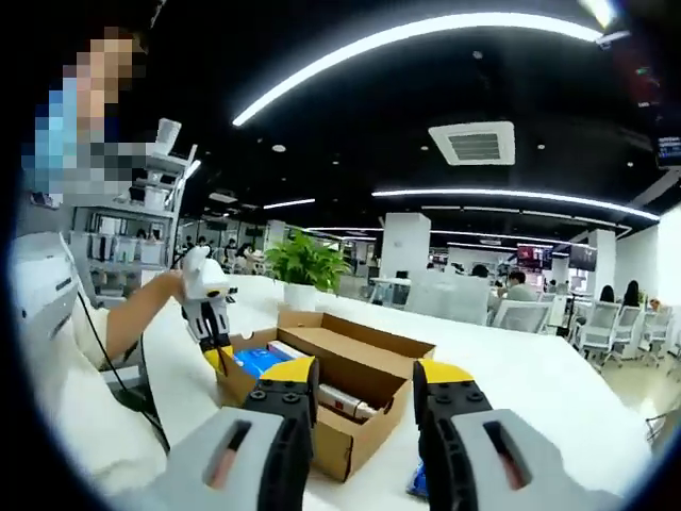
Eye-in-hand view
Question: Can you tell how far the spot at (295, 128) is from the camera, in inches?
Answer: Roughly 99.7 in

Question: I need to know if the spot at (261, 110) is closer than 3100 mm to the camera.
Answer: Yes

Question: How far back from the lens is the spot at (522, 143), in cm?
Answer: Roughly 184.8 cm

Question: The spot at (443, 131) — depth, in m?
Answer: Roughly 2.021 m

